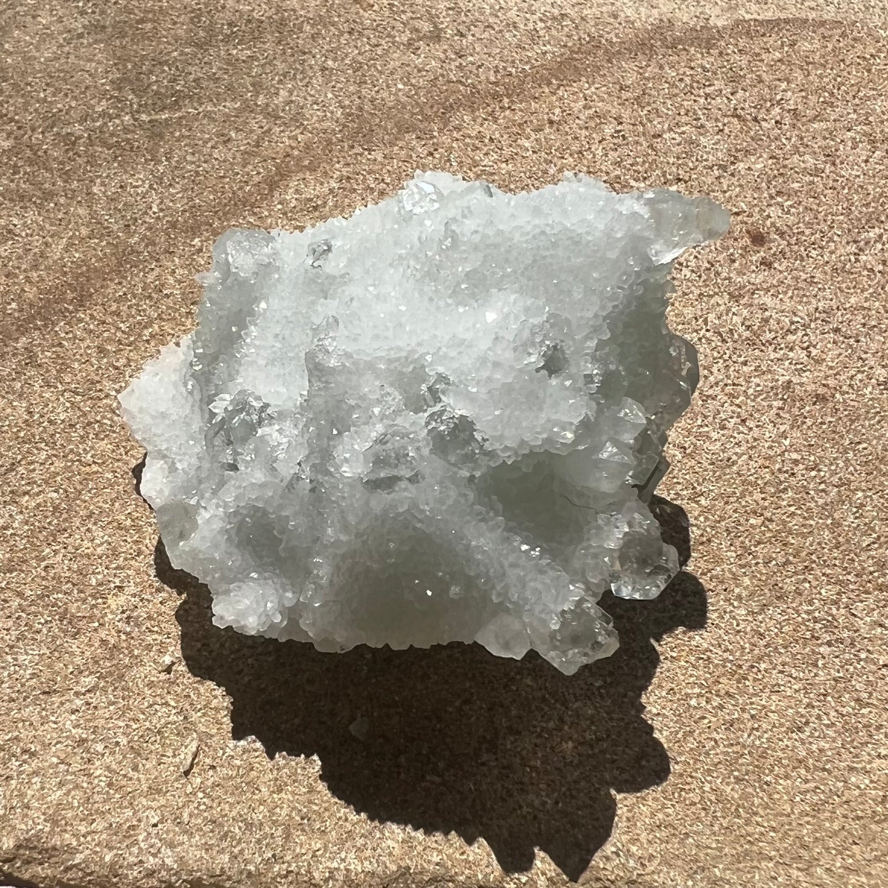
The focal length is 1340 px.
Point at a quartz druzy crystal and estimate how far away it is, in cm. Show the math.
Position in the image: (431, 416)
Edge pixels: (160, 523), (724, 230)
Apparent size = √((724 − 160)² + (523 − 230)²) = 636 px
Real size ≈ 8.3 cm
Depth = focal length × real size / apparent size = 1340 × 8.3 / 636 = 17.5 cm
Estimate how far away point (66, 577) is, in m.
0.212
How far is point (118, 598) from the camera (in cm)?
21.1
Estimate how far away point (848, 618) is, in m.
0.211
